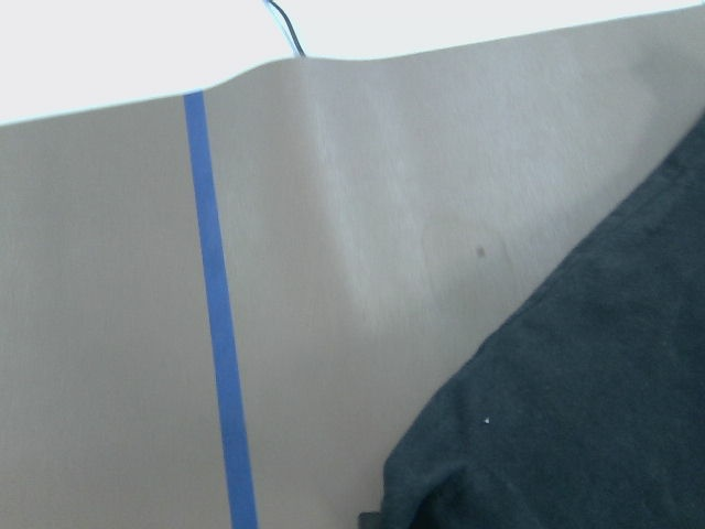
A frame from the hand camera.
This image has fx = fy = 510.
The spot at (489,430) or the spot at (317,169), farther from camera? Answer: the spot at (317,169)
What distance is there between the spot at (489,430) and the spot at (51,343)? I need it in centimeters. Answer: about 18.8 cm
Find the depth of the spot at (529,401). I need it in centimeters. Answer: about 20.4 cm
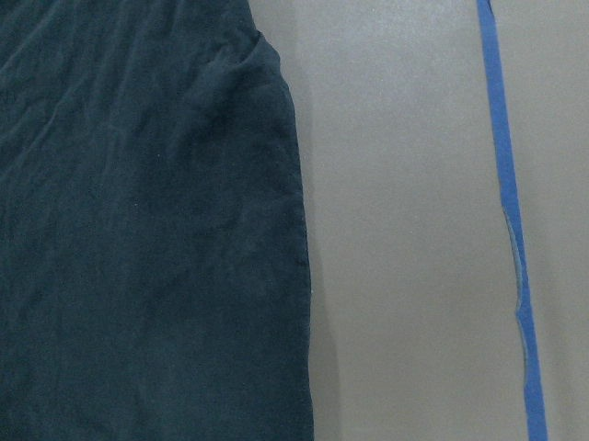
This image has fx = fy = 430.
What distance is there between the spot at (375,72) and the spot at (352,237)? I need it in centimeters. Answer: about 10.8 cm
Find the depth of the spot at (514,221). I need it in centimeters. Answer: about 24.8 cm
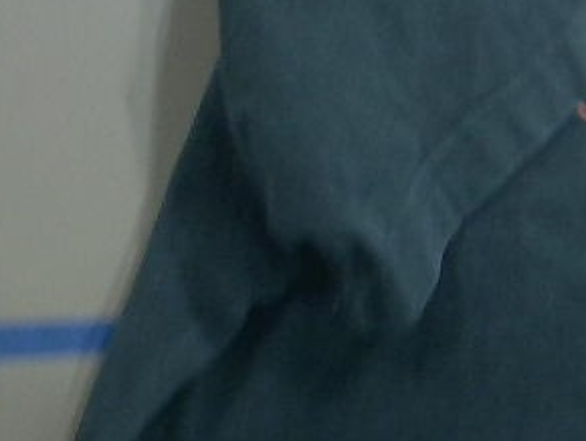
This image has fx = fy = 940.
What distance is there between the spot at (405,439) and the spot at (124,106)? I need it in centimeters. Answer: about 12.6 cm
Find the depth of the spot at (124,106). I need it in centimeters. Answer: about 27.4 cm
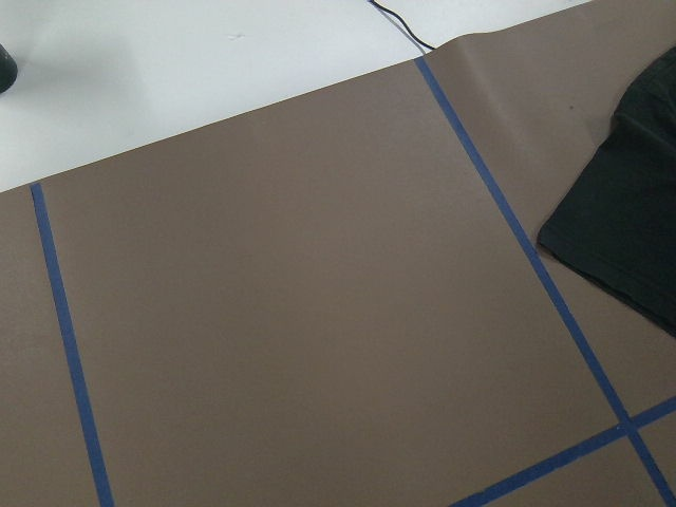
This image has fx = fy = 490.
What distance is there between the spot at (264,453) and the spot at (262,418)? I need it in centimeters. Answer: about 2.6 cm
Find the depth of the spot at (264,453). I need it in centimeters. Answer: about 38.8 cm
